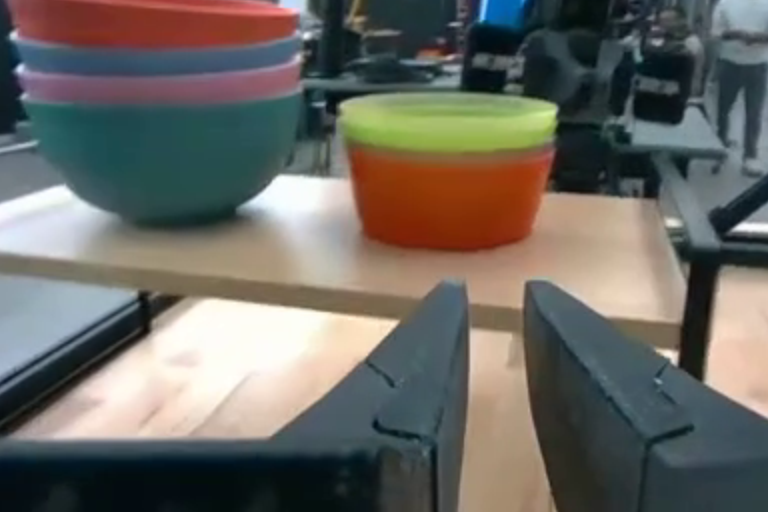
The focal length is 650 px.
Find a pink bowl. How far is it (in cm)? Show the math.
Pixel: (257, 85)
Endpoints: (23, 87), (297, 81)
Size in pixels = √((297 − 23)² + (87 − 81)²) = 274 px
Actual size ≈ 13.5 cm
Depth = focal length × actual size / size in pixels = 650 × 13.5 / 274 = 32.0 cm
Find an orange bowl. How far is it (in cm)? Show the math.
Pixel: (443, 201)
Endpoints: (355, 195), (541, 199)
Size in pixels = √((541 − 355)² + (199 − 195)²) = 186 px
Actual size ≈ 9.8 cm
Depth = focal length × actual size / size in pixels = 650 × 9.8 / 186 = 34.2 cm
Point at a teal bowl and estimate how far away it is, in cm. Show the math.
Pixel: (163, 165)
Endpoints: (49, 161), (287, 158)
Size in pixels = √((287 − 49)² + (161 − 158)²) = 238 px
Actual size ≈ 12.3 cm
Depth = focal length × actual size / size in pixels = 650 × 12.3 / 238 = 33.6 cm
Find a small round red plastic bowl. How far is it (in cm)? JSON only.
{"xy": [75, 15], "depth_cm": 29.3}
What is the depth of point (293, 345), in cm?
53.3
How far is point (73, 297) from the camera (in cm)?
56.7
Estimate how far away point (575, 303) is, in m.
0.10
